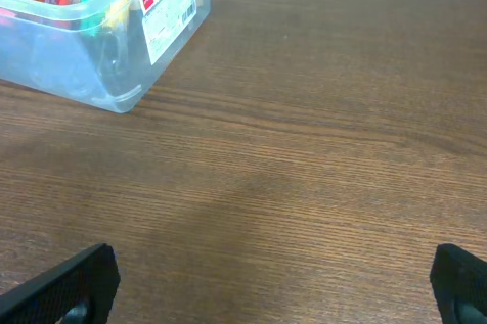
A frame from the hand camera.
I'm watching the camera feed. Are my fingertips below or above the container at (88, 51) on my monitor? below
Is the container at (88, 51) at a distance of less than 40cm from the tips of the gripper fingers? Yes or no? yes
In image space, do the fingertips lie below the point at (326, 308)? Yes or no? no
